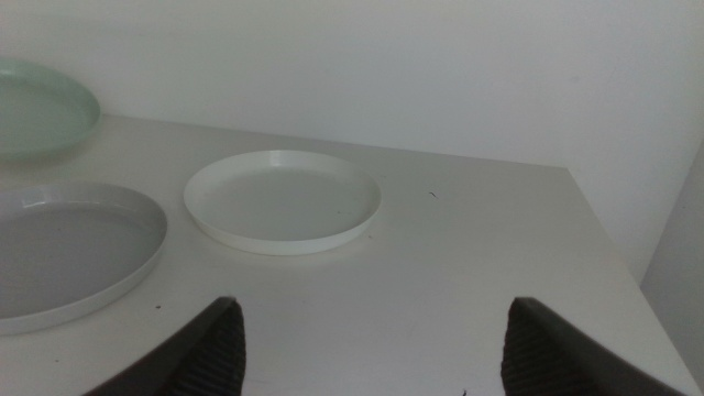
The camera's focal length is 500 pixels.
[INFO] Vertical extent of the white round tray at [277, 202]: 1.7 cm
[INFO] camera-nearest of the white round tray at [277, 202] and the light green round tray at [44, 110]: the white round tray
